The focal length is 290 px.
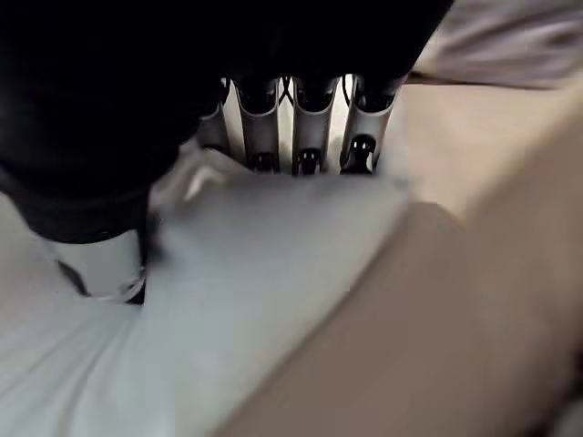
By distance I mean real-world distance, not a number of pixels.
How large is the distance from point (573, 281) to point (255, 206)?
0.555ft

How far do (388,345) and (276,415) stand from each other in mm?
61

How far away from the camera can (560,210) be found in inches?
6.29

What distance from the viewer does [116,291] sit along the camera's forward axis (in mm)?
107

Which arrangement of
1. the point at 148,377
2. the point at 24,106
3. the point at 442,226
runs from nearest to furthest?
the point at 24,106
the point at 148,377
the point at 442,226

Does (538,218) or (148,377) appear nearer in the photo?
(148,377)

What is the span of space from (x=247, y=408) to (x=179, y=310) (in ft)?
0.143

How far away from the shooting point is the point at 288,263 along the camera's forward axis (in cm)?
11.8

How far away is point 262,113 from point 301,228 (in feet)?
0.161

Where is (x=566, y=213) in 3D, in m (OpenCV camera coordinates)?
(0.161, -0.011, 0.160)

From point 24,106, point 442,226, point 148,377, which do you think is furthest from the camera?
point 442,226

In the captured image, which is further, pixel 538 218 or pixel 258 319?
pixel 538 218

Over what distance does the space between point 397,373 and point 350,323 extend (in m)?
0.040

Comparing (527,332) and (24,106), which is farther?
(527,332)

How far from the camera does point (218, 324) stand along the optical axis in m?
0.112

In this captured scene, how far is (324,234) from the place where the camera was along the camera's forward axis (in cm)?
12.3

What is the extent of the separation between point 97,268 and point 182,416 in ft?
0.193

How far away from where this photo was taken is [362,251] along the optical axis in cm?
12.1

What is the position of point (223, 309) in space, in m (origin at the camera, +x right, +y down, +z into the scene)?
(-0.021, 0.030, 0.113)

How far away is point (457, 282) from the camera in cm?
14.4

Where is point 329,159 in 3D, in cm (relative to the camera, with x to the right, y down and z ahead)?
(2.6, -3.6, 14.3)

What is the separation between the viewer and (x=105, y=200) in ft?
0.243

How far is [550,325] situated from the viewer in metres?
0.141
